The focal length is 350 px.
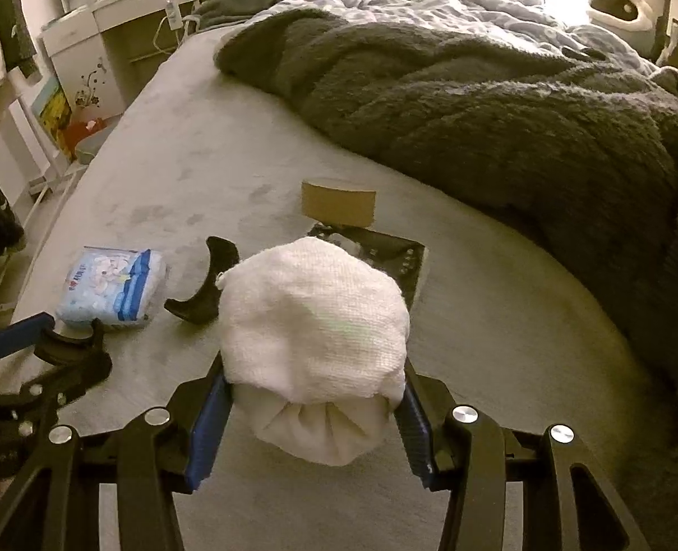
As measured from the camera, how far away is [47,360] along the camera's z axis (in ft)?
0.472

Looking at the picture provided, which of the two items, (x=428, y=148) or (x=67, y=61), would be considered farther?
(x=67, y=61)

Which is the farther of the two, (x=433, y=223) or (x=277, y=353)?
(x=433, y=223)

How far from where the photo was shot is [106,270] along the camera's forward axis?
0.588 feet

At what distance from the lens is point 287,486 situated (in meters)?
0.126

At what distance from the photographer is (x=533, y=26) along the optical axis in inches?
26.63

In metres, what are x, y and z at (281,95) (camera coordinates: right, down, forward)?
(-0.063, -0.204, 0.350)

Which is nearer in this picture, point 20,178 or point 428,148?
point 428,148

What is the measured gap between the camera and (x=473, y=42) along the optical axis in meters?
0.260

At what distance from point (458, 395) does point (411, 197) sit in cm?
13.7

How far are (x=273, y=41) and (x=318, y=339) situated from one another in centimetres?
37.9

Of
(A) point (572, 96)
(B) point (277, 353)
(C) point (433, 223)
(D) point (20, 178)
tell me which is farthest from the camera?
(D) point (20, 178)

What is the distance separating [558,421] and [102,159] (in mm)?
491

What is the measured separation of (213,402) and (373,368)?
4.4 centimetres

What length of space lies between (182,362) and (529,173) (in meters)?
0.217

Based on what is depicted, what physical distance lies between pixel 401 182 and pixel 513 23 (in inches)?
36.57

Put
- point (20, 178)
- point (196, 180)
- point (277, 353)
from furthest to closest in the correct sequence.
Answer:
1. point (20, 178)
2. point (196, 180)
3. point (277, 353)

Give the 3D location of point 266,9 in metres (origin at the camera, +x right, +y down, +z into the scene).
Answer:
(-0.203, -0.806, 0.800)

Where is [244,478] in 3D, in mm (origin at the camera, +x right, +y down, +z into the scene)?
(-39, 89, 128)

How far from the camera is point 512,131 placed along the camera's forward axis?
0.168 m

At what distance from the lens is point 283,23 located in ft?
1.046

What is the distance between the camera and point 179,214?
0.789 ft

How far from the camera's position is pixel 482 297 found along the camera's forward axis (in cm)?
18.0
